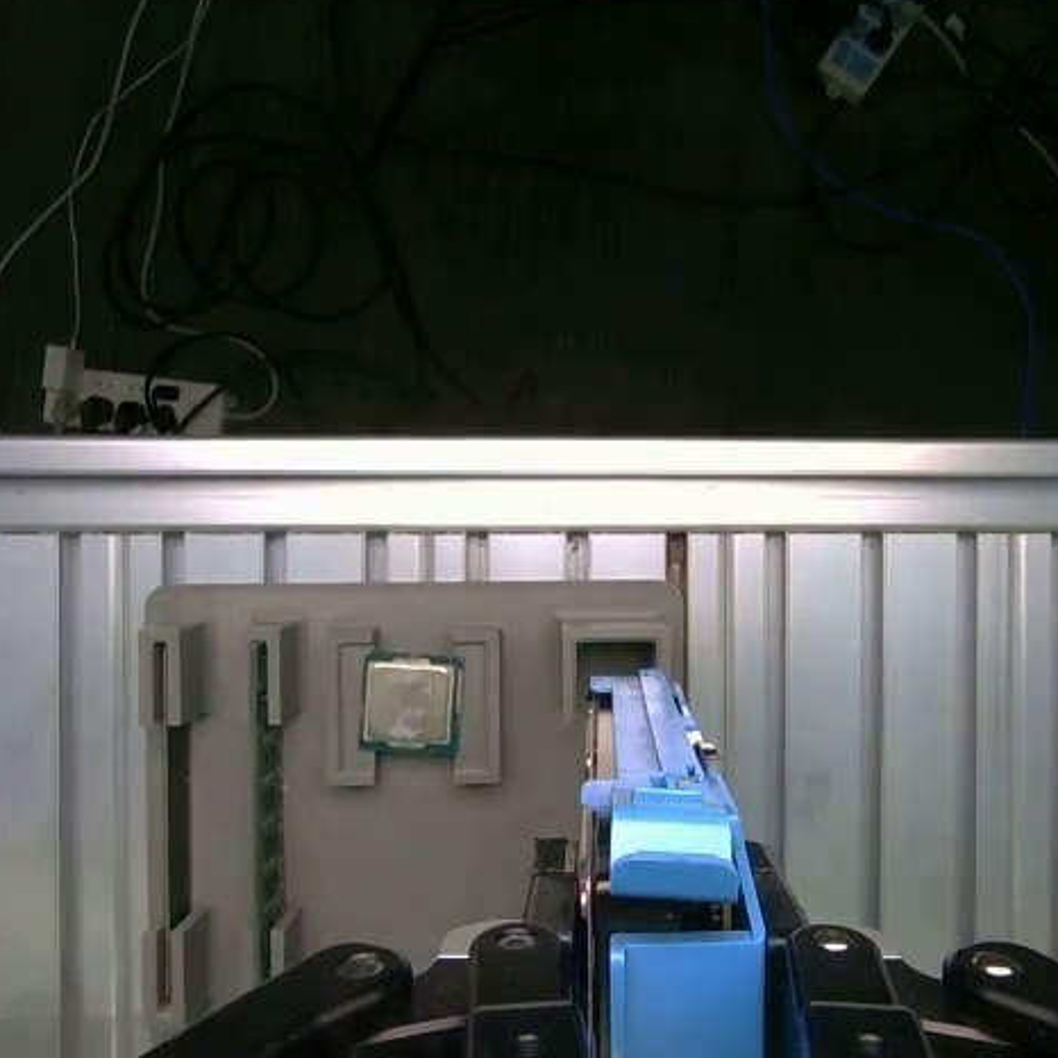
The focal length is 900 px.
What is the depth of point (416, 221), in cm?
117.0
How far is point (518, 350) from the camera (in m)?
1.18
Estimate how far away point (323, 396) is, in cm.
117.0
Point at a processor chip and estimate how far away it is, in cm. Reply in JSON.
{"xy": [412, 693], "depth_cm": 33.4}
